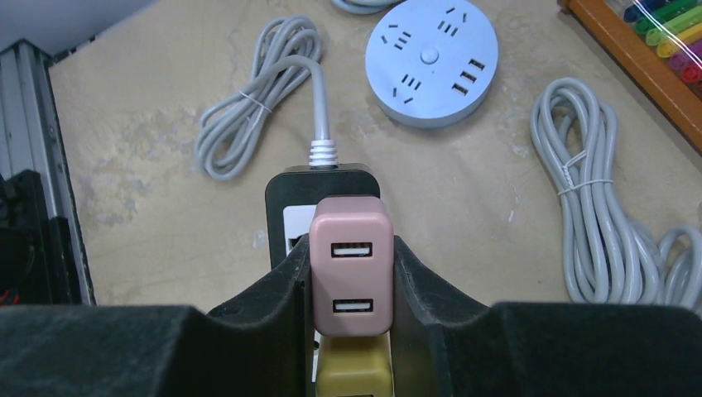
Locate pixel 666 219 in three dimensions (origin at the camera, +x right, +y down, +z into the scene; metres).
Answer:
(0.226, 0.011, 0.259)

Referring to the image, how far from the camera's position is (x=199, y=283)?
32.8 cm

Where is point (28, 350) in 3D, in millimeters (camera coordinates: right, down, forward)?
(-30, 13, 32)

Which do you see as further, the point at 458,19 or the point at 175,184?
the point at 175,184

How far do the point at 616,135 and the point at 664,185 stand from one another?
5.7 cm

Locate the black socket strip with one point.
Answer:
(323, 178)

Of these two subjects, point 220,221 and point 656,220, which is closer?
point 656,220

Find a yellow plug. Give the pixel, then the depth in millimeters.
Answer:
(352, 374), 105 millimeters

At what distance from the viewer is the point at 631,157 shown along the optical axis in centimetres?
27.5

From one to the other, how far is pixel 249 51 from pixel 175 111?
0.103m

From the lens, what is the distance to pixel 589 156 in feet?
0.824

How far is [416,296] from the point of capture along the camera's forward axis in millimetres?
83

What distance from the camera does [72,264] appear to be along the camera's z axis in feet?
1.199

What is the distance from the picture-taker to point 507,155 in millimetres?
296

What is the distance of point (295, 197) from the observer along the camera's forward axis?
150 mm

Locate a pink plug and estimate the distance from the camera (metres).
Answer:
[351,273], 0.109 metres

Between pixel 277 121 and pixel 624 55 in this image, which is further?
pixel 277 121

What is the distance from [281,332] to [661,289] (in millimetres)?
262

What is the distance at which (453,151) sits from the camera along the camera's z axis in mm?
307

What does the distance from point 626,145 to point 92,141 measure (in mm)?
524
